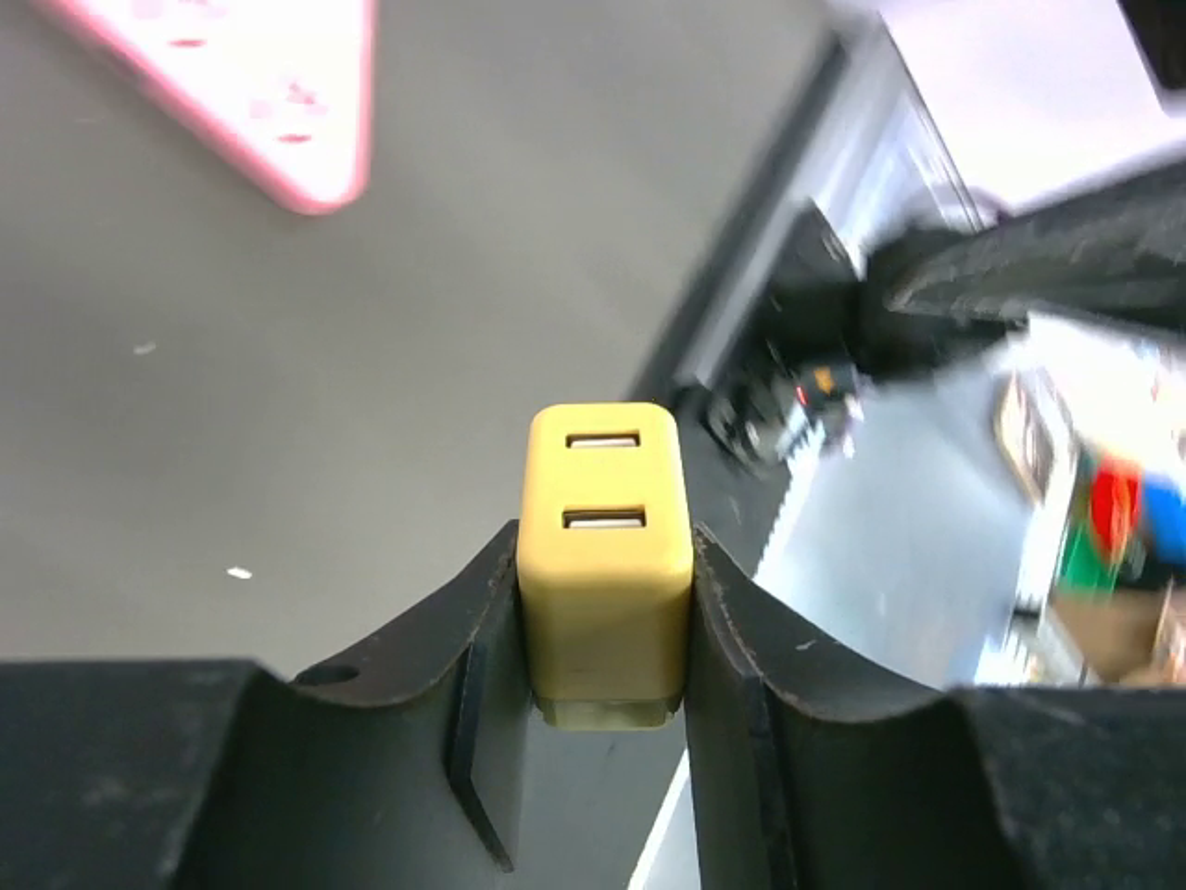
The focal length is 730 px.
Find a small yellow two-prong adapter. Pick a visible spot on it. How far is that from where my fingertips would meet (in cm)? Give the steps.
Where the fingertips would meet: pixel (607, 539), depth ≈ 14.9 cm
Small yellow two-prong adapter: pixel (603, 557), depth ≈ 10.2 cm
Ahead = object depth - fingertip depth = 10.2 - 14.9 = -4.7 cm
Right of the fingertips ≈ -0.1 cm
Down from the fingertips ≈ -0.3 cm
Distance = √(ahead² + right² + down²) = √((-4.7)² + (-0.1)² + (-0.3)²) = 4.7 cm
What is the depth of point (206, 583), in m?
0.27
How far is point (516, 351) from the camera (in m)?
0.36
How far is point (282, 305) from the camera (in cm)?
28.9
